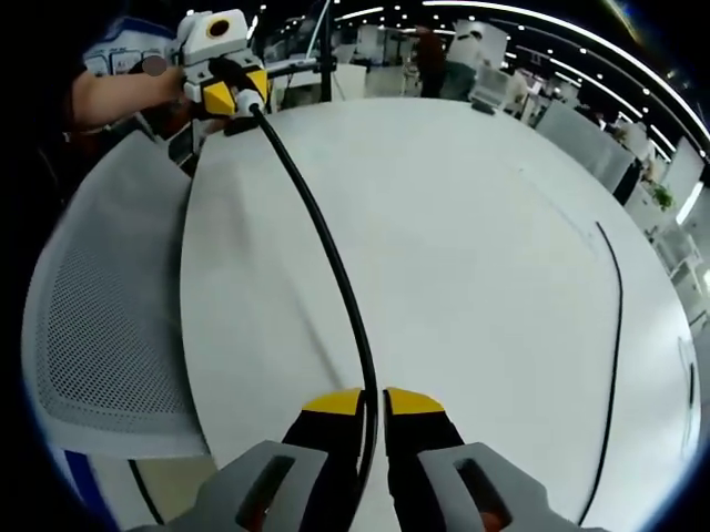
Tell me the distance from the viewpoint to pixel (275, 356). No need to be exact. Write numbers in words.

seventeen centimetres

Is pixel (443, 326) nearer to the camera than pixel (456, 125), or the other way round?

pixel (443, 326)

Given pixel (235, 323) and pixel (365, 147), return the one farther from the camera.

pixel (365, 147)

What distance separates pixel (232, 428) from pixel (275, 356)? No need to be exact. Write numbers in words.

seven centimetres

